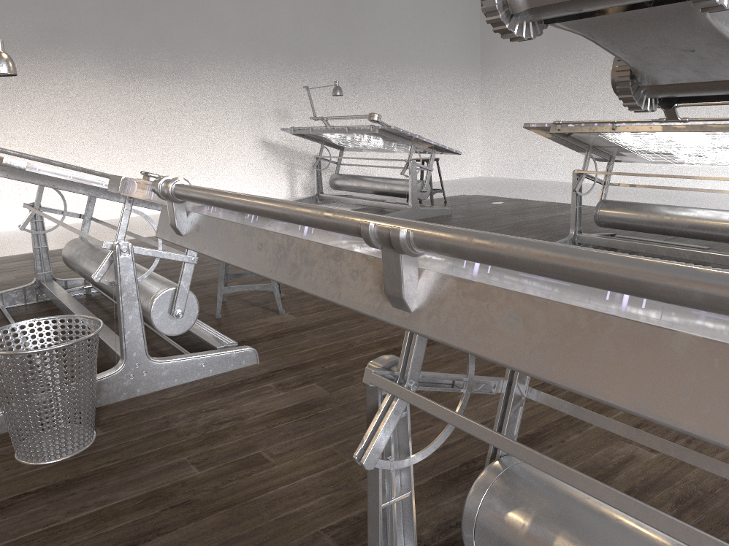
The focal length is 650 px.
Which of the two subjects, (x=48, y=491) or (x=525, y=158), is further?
(x=525, y=158)

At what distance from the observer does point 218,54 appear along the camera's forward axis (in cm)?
751

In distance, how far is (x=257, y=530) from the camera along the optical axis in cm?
162

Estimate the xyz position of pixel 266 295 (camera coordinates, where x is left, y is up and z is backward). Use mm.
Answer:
(565, -131, -3730)

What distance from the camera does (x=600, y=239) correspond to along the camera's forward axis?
4.35 metres

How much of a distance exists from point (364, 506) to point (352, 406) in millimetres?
588

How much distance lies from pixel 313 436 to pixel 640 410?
1.87m

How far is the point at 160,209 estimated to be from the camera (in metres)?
2.42

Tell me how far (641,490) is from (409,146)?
5098 millimetres

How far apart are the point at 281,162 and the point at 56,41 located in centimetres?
287

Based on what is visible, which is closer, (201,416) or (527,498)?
(527,498)

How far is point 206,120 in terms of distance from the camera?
756 cm

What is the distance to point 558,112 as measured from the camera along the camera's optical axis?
9000mm

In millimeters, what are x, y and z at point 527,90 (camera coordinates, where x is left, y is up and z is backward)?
(-2392, 2670, -9353)

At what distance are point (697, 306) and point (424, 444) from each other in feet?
6.01

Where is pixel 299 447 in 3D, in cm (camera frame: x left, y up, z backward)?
(20, -53, -201)

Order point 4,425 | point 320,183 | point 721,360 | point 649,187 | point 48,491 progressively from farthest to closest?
point 320,183
point 649,187
point 4,425
point 48,491
point 721,360

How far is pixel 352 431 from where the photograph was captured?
209cm

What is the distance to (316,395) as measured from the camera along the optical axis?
237 cm

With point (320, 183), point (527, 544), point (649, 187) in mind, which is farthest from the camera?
point (320, 183)

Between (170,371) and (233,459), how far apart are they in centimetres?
66

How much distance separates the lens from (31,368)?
275 cm

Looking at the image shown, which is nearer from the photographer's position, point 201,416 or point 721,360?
point 721,360
